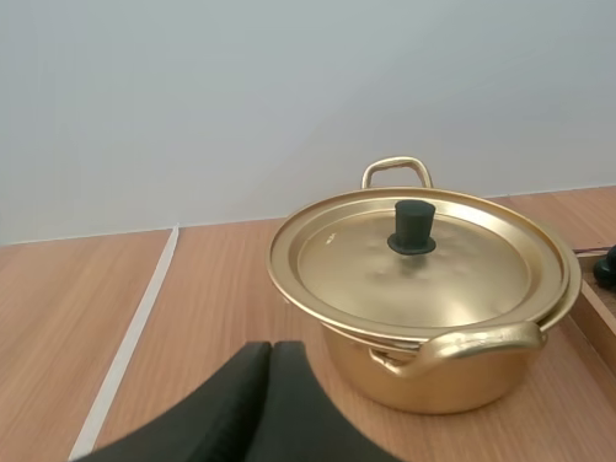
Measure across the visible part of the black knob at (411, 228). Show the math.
True size ~ 3.1 cm
Endpoints: (411, 200), (411, 254)
Size in the image = 254 - 200 = 54 px
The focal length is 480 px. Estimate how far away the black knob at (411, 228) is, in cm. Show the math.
Depth = focal length * true size / size in the image = 480 * 3.1 / 54 = 27.6 cm
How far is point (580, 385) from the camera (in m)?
0.283
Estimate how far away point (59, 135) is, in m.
0.437
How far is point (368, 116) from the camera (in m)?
0.446
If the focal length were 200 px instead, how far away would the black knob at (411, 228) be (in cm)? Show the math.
Depth = focal length * true size / size in the image = 200 * 3.1 / 54 = 11.5 cm
